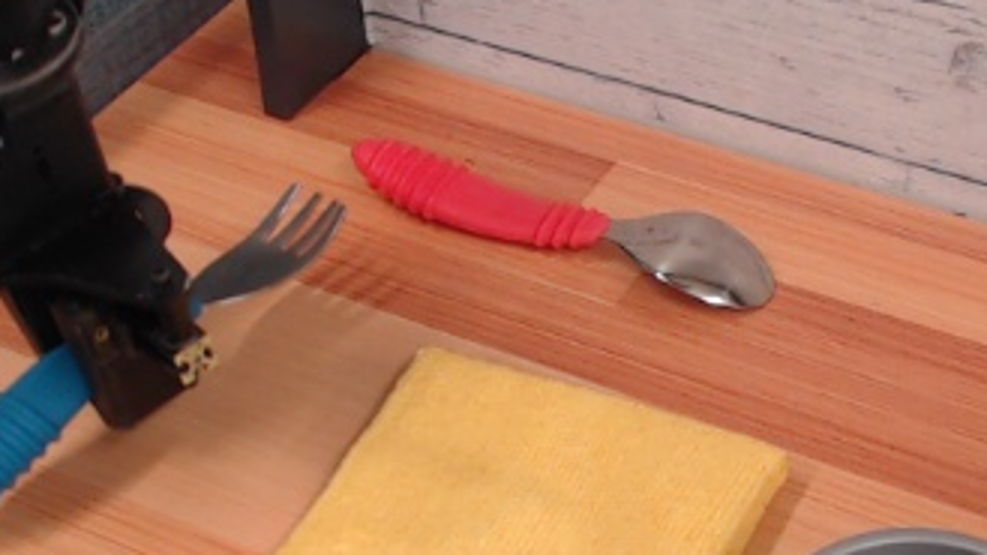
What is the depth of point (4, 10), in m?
0.384
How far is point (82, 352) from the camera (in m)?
0.441
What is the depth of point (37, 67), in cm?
39.2
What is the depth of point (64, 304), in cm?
43.1
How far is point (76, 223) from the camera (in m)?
0.426
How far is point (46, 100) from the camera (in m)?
0.404
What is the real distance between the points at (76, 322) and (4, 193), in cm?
3.6
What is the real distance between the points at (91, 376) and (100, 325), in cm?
2.2
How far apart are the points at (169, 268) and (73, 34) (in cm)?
5.5
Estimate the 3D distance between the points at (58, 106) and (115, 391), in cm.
7.5
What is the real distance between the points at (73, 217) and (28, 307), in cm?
5.3
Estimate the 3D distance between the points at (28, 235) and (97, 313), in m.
0.023
